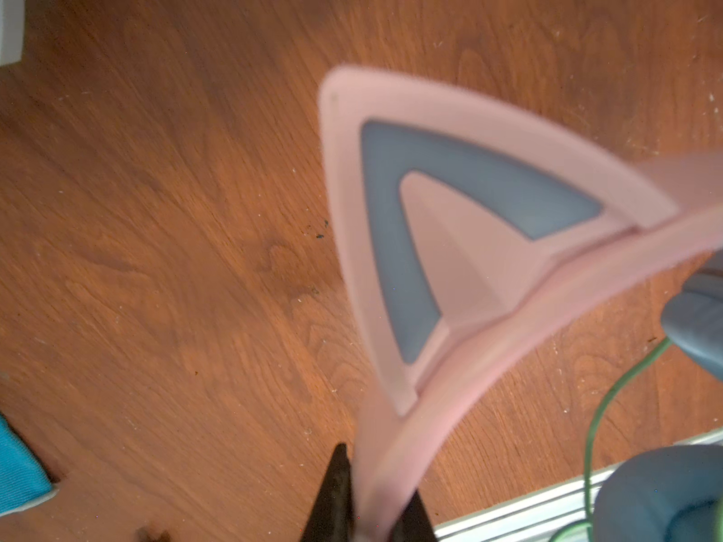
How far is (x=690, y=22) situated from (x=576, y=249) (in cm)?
20.0

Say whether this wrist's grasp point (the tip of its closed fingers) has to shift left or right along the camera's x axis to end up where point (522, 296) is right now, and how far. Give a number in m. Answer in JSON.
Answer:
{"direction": "right", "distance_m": 0.024}

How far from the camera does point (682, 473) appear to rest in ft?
0.369

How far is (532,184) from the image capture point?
0.042m

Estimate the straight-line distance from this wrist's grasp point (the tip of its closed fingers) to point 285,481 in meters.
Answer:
0.217

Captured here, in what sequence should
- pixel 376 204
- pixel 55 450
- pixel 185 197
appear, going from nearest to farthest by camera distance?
pixel 376 204 < pixel 185 197 < pixel 55 450

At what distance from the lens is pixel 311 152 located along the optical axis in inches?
6.53

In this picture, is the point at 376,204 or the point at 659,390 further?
the point at 659,390

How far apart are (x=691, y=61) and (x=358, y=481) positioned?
0.240m

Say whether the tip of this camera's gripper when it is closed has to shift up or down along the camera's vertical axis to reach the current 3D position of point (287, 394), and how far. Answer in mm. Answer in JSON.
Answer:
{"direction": "down", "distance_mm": 33}

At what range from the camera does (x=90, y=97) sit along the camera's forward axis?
154mm

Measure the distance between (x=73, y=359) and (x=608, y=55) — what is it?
359 mm

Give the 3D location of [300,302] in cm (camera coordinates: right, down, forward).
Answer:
(-3.9, 1.9, 19.8)

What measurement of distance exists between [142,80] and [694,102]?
285 mm

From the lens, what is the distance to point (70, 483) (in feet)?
0.834

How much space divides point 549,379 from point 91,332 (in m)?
0.327

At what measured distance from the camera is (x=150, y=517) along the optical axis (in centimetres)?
27.4

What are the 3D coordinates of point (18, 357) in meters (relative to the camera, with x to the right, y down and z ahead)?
(-0.228, 0.053, 0.207)

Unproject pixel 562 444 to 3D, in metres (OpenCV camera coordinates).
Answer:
(0.178, 0.144, 0.260)

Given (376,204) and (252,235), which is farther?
(252,235)

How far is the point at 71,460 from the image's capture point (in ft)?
0.802

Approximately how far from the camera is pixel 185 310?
19.8cm

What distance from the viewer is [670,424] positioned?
25.6cm

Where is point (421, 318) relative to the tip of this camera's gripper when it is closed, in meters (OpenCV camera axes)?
(0.008, -0.046, -0.042)

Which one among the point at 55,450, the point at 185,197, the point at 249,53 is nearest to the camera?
the point at 249,53

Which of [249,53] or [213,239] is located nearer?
[249,53]

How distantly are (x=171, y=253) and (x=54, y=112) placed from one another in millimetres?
79
